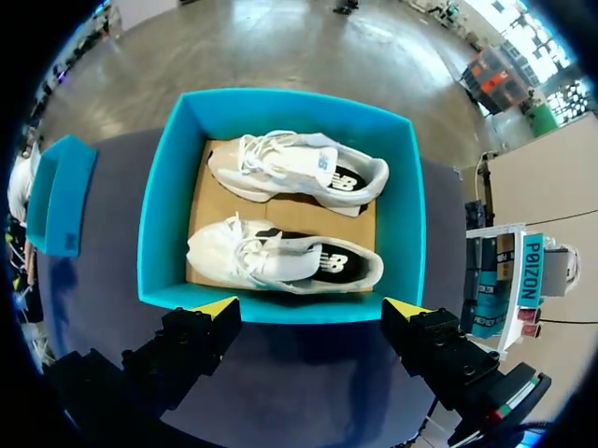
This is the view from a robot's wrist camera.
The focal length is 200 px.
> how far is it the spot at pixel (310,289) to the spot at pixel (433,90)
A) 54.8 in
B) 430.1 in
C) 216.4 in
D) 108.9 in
D)
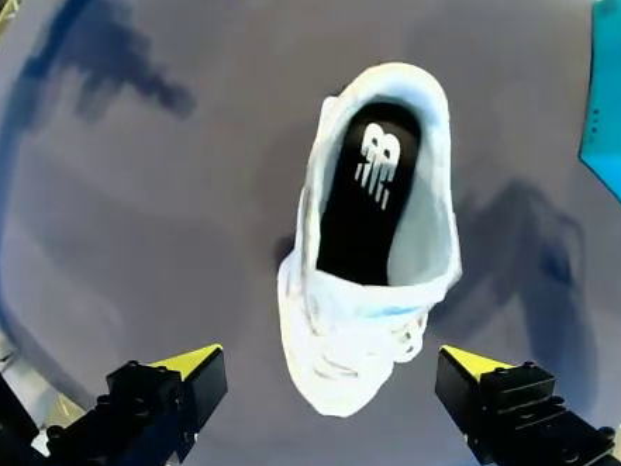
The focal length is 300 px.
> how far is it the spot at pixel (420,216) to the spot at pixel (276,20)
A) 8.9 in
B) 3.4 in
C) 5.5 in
A)
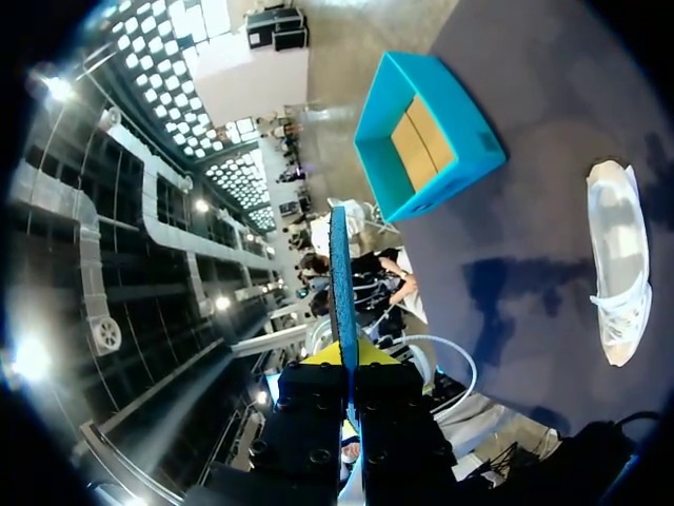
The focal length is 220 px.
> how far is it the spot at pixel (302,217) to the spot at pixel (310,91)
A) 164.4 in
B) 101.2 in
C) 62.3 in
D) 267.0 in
A)
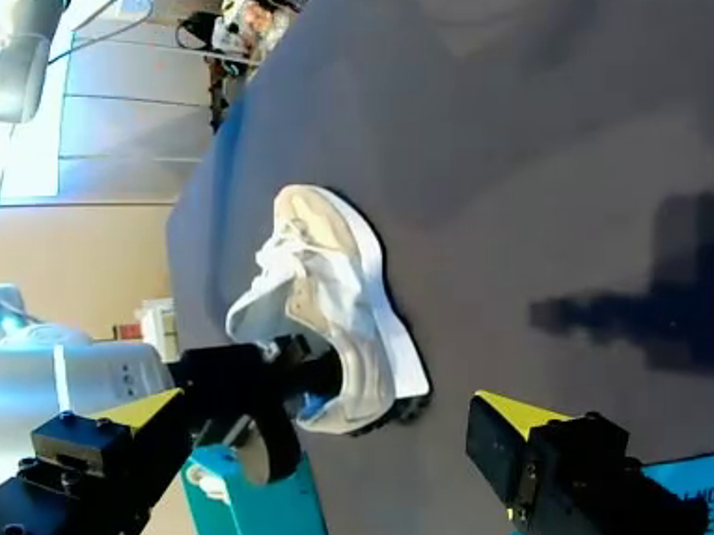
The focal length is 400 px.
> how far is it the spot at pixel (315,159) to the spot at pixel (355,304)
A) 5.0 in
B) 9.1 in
B)
